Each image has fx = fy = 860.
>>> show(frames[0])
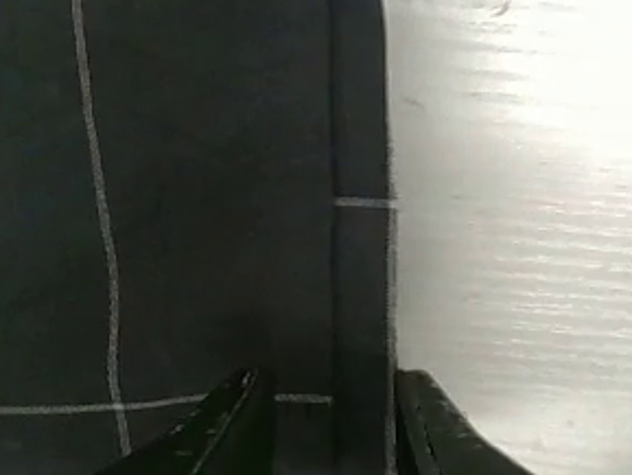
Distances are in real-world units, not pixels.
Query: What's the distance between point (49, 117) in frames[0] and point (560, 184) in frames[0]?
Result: 8.4 cm
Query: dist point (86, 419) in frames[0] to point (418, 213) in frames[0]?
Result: 6.8 cm
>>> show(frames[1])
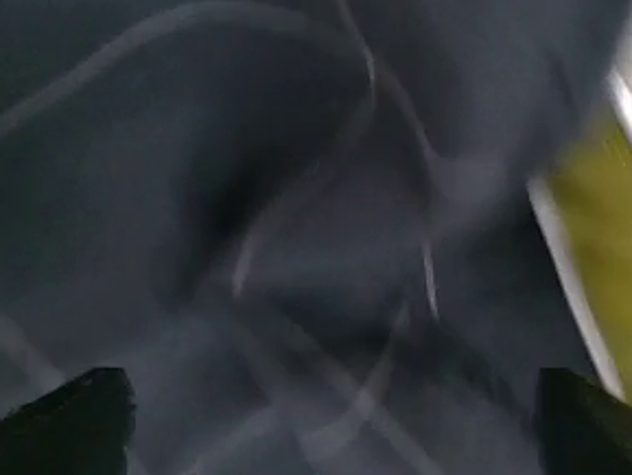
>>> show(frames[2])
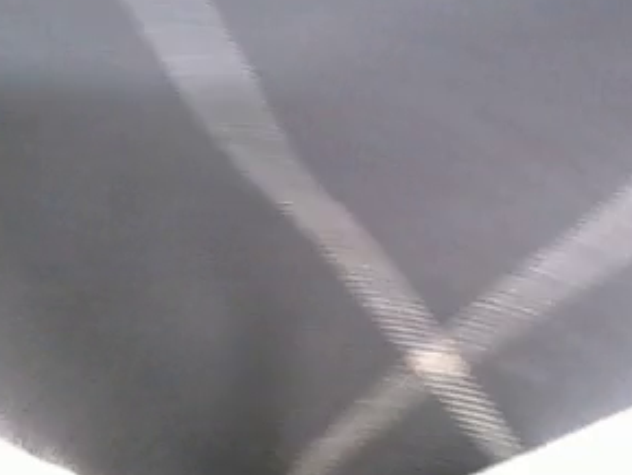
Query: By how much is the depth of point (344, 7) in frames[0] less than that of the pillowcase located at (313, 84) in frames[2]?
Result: 3.6 cm
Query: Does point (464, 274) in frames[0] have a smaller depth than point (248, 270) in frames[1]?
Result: yes
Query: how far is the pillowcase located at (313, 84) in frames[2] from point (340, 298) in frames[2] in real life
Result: 4.3 cm
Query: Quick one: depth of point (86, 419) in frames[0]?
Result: 15.0 cm
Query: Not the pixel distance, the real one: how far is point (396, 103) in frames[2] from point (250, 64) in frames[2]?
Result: 2.9 cm
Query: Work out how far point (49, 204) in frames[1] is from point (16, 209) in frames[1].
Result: 0.6 cm
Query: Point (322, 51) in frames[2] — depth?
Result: 16.7 cm
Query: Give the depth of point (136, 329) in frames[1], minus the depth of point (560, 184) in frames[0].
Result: 2.9 cm
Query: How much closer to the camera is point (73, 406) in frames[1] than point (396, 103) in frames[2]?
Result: 4.1 cm
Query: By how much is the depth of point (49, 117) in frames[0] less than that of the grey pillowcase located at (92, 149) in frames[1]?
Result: 2.3 cm
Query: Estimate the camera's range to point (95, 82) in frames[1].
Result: 15.7 cm
